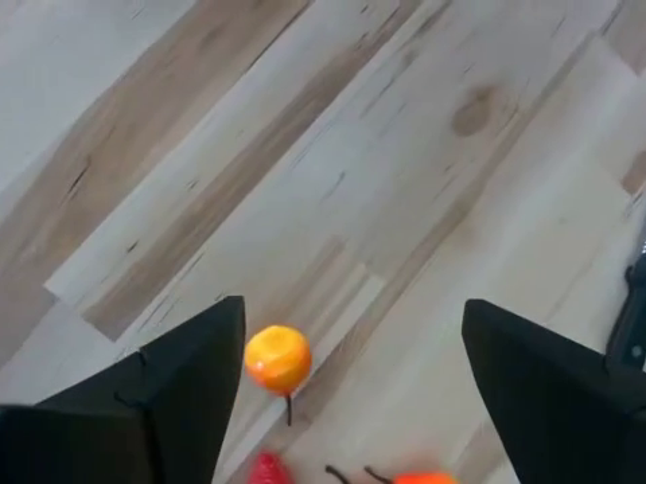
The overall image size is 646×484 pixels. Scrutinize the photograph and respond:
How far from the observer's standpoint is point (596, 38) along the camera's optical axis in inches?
10.83

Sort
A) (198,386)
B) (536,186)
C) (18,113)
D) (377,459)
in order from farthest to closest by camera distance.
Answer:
(536,186)
(377,459)
(18,113)
(198,386)

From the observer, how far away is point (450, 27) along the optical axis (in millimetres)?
256

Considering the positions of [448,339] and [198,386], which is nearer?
[198,386]

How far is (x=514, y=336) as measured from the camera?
8.2cm

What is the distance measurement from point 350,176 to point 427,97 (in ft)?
0.216

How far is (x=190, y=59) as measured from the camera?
0.744 feet

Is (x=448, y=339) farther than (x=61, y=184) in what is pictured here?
Yes

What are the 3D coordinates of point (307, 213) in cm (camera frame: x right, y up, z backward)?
(-0.9, 1.6, -23.6)

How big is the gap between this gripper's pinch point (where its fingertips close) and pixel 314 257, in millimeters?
127

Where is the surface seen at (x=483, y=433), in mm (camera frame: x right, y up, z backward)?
(92, -110, -250)

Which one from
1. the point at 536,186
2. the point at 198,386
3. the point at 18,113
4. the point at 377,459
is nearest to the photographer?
the point at 198,386

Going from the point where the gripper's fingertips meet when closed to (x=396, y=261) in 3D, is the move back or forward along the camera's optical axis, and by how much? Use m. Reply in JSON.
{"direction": "forward", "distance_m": 0.135}

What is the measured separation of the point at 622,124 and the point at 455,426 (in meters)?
0.214

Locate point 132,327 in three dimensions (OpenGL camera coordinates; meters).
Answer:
(-0.096, -0.043, -0.215)

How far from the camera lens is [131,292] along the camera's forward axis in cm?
21.6

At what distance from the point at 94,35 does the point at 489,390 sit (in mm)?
239

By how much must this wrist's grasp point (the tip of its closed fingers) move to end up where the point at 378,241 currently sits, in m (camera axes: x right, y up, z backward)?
(0.023, 0.020, -0.133)

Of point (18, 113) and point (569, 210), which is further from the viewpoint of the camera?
point (569, 210)

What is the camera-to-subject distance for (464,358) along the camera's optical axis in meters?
0.250

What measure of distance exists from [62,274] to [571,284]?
0.284m

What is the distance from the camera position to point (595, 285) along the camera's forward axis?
10.56 inches

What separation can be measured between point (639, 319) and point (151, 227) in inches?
11.21

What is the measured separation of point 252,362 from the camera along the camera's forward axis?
207 mm

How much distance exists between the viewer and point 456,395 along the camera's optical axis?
24.8 cm

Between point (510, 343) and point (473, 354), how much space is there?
0.018 meters

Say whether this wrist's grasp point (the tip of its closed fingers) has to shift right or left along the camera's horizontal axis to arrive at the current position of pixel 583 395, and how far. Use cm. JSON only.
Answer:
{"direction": "right", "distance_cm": 3.1}
